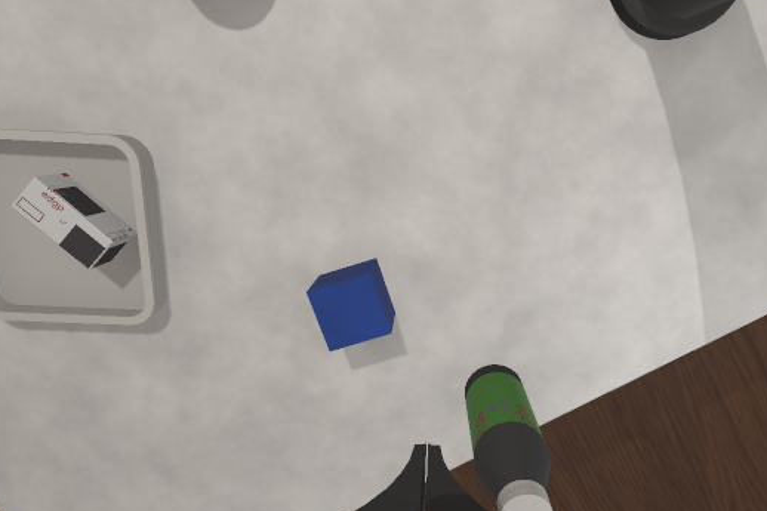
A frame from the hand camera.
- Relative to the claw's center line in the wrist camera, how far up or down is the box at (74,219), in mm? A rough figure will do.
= up: 33
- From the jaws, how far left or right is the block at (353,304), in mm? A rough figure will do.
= left: 57
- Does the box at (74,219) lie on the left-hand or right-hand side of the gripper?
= left
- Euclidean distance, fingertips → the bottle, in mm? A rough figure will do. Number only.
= 190
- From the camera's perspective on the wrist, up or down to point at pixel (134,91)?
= up
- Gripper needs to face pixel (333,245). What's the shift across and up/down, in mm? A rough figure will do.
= left: 77, up: 7
